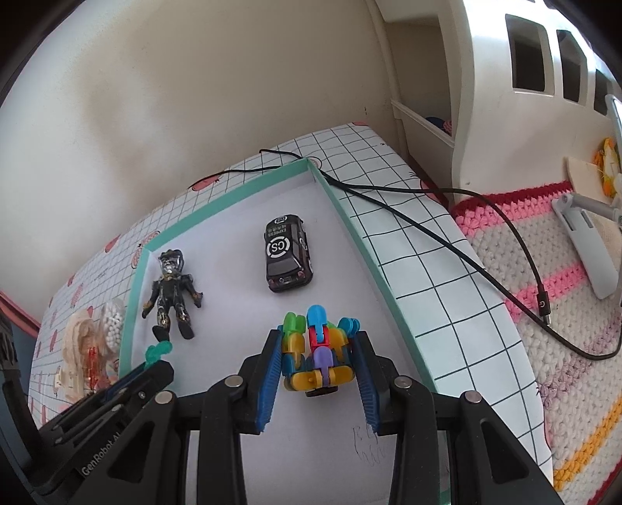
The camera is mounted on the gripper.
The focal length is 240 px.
* **block toy pixel:** <317, 355>
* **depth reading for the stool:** Not visible
* **point <221, 293> depth estimate:** 20.3 cm
